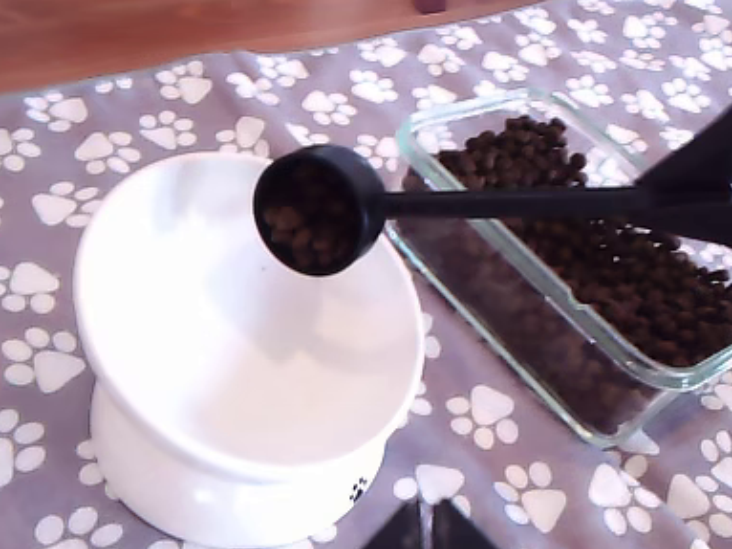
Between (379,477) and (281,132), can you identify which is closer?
(379,477)

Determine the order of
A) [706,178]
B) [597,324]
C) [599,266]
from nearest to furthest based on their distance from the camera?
[706,178] → [597,324] → [599,266]

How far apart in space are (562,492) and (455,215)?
0.141 metres

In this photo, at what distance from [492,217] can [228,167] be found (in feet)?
0.355

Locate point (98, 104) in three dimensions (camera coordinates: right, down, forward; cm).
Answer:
(-14.5, -9.1, 48.4)

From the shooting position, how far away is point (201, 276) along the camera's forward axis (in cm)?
33.7

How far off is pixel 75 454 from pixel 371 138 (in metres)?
0.262

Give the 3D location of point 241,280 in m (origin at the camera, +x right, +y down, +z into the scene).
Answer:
(-0.050, 0.002, 0.349)

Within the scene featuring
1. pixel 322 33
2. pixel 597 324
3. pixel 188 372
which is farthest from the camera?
pixel 322 33

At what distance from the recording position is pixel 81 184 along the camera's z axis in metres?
0.439

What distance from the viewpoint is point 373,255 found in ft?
1.156

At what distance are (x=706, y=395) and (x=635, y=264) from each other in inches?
2.98

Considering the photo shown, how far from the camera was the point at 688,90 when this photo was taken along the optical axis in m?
0.633

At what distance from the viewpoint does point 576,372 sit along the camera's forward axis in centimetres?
37.0

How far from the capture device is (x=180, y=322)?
0.325m

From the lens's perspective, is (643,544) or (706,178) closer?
(706,178)

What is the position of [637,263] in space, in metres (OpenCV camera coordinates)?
(0.134, -0.006, 0.424)

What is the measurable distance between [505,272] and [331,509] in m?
0.131

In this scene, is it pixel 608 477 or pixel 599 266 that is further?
pixel 599 266

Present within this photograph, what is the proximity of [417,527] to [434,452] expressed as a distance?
251 mm

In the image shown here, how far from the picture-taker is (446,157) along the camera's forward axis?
439mm

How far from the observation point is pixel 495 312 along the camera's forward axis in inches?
15.73

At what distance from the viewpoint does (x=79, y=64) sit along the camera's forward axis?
51.0 cm
